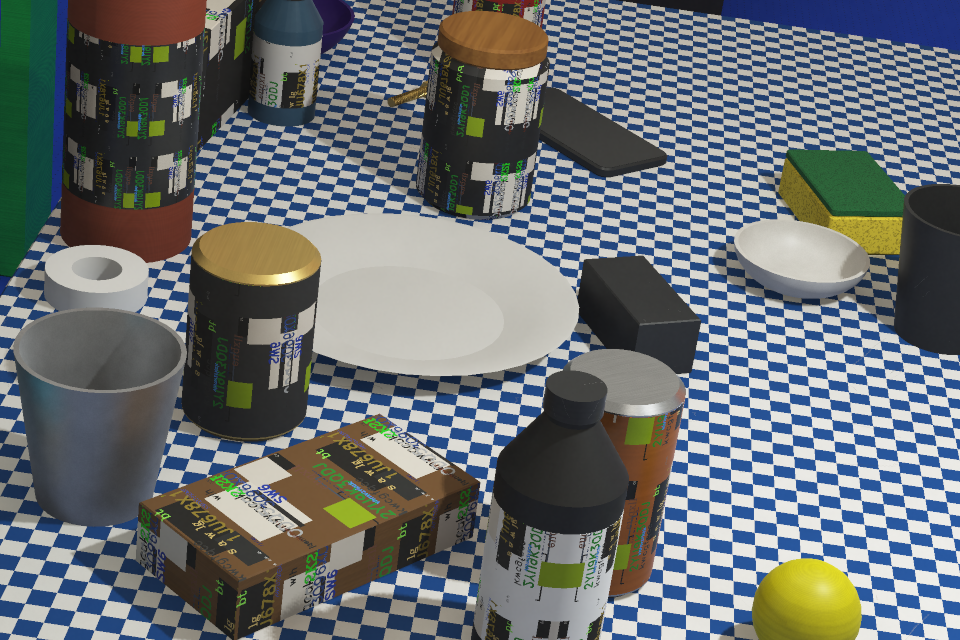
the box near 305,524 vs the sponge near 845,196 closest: The box.
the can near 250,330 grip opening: 0.07 meters.
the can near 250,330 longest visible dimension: 0.13 meters.
